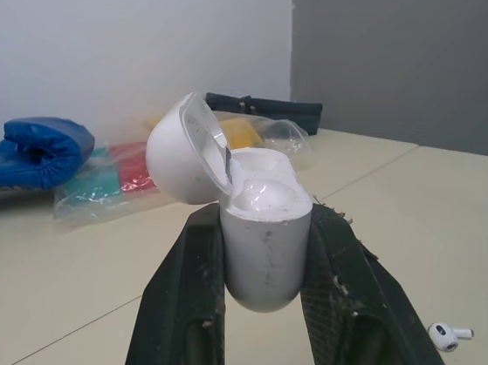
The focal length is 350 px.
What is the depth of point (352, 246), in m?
0.069
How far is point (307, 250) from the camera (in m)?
0.078
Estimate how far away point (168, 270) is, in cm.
6.6
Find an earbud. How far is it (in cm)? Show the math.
Pixel: (444, 336)
Edge pixels: (446, 351), (451, 328)
Apparent size = √((451 − 446)² + (351 − 328)²) = 24 px
Physical size ≈ 1.5 cm
Distance from the camera = focal length × physical size ÷ apparent size = 350 × 1.5 ÷ 24 = 21.9 cm
